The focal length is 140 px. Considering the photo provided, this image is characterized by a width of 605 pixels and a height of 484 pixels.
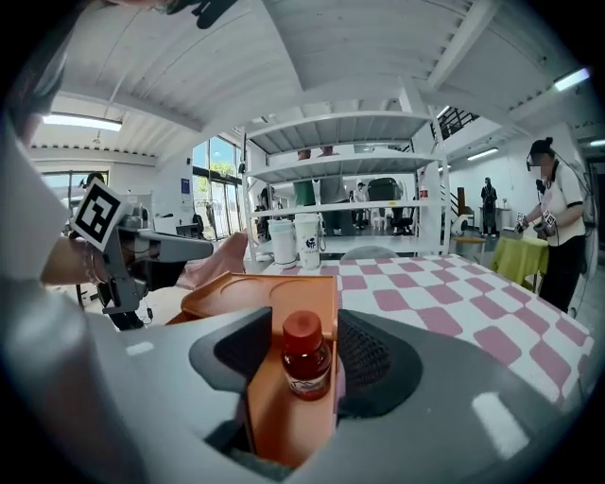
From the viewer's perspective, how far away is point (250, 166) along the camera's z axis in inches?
266.56

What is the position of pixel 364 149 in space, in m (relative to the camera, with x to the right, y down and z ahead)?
(3.370, -5.134, 6.996)

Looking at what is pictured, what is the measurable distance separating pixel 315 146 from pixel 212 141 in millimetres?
5520

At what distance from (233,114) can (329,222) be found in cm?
239.2

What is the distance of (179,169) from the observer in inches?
126.12

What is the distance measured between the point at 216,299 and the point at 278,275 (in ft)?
0.406

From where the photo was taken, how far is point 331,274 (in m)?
0.429

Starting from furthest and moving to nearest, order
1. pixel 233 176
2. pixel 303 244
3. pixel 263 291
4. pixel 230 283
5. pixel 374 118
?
1. pixel 233 176
2. pixel 374 118
3. pixel 303 244
4. pixel 230 283
5. pixel 263 291

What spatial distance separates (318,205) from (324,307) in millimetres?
1136

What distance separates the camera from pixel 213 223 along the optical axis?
4.812 m

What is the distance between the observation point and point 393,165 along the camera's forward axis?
1247 millimetres

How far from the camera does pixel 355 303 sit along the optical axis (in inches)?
10.87

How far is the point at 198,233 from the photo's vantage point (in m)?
3.911

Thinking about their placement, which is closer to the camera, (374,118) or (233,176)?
(374,118)

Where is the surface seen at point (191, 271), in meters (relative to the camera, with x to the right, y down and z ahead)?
(-1.114, 0.312, 1.167)

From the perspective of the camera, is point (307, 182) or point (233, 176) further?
point (233, 176)

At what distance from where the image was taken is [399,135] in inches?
50.12

